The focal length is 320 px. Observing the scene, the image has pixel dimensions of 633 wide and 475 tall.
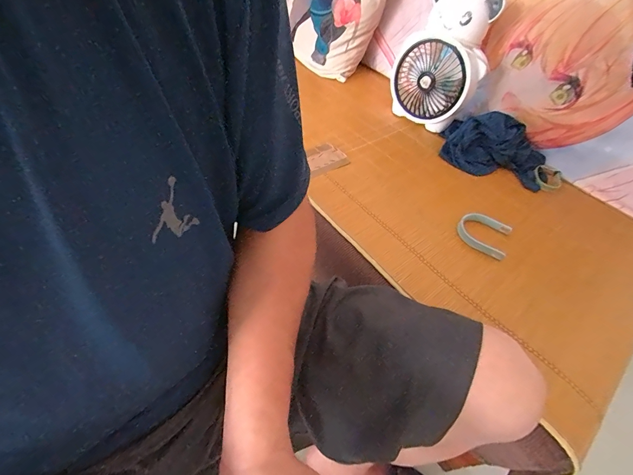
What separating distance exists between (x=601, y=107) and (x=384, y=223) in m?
0.530

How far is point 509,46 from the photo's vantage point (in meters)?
0.780

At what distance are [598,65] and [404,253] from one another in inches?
22.11

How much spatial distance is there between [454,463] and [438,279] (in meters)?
0.408

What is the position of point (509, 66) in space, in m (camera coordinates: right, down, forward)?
(0.486, -0.430, 0.800)

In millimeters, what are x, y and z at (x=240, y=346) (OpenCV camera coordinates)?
(-69, 99, 290)

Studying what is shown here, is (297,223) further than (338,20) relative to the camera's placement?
No

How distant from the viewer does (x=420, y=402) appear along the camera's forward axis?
0.332 m

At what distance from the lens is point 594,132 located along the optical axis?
27.57 inches

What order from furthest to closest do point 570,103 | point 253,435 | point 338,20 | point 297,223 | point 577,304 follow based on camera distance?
point 338,20
point 570,103
point 577,304
point 297,223
point 253,435

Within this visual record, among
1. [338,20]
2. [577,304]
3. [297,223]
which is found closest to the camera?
[297,223]

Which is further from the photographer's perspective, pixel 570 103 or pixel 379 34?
pixel 379 34

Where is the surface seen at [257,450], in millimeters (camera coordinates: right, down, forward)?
(-43, 157, 234)

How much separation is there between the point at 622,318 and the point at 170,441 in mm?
666

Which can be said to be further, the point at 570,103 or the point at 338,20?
the point at 338,20

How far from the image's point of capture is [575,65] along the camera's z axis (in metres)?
0.688

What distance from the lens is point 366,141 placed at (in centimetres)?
84.2

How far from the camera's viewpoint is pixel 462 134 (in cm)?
82.5

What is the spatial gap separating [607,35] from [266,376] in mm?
879

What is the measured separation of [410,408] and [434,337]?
79 mm

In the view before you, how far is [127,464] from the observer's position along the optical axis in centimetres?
28.9

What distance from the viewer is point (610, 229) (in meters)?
0.655

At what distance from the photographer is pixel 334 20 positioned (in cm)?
96.3
